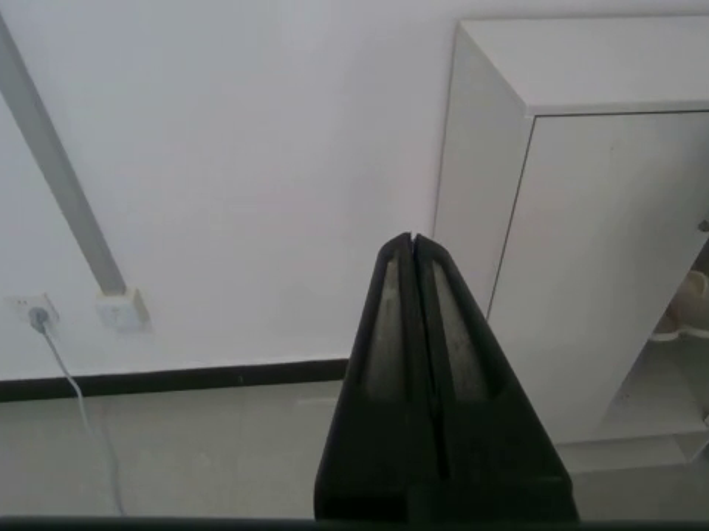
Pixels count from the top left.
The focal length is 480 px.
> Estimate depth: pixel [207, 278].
Looks like 86.7 cm.
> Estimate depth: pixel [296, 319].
Looks like 95.3 cm.
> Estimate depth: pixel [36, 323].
Looks like 90.3 cm.
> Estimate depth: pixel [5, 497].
Looks like 92.6 cm.
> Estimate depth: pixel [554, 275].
Looks like 51.5 cm.
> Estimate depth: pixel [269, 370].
Looks like 103.9 cm.
